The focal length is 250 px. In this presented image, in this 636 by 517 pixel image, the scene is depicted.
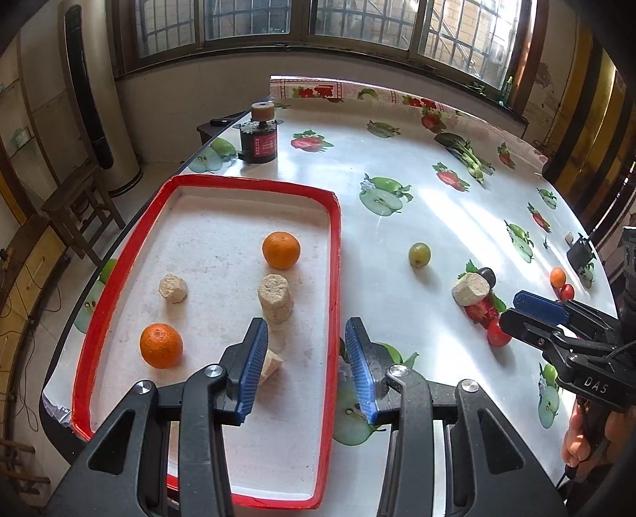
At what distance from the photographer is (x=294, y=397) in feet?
0.55

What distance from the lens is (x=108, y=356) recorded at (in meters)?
0.16

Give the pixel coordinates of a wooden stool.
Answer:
(71, 189)

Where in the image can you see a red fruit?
(567,292)

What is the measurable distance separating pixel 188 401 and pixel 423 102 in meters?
0.64

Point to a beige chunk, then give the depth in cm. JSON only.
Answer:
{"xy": [471, 288], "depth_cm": 20.8}

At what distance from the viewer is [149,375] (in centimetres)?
16.0

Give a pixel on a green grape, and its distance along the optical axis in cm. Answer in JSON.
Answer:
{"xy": [419, 255], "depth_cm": 24.0}

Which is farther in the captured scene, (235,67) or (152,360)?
(235,67)

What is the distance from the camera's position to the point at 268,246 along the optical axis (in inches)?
8.60

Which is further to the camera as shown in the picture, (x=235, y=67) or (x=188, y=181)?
(x=235, y=67)

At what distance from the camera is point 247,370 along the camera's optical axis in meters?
0.08

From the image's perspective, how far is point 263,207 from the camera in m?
0.28

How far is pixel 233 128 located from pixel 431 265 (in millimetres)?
387

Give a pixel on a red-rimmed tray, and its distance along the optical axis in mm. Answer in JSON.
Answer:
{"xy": [335, 255], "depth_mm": 228}

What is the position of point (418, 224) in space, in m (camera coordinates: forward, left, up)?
(0.296, -0.148, 0.048)

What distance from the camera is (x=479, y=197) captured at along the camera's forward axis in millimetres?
358

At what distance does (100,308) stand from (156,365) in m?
0.08

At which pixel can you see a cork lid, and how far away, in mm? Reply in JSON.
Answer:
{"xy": [263, 112], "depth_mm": 296}

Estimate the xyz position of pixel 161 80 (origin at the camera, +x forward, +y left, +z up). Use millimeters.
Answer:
(1101, 974, 1216)

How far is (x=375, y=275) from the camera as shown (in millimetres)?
244

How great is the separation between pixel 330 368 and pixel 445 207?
0.30 m

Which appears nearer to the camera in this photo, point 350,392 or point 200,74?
point 350,392
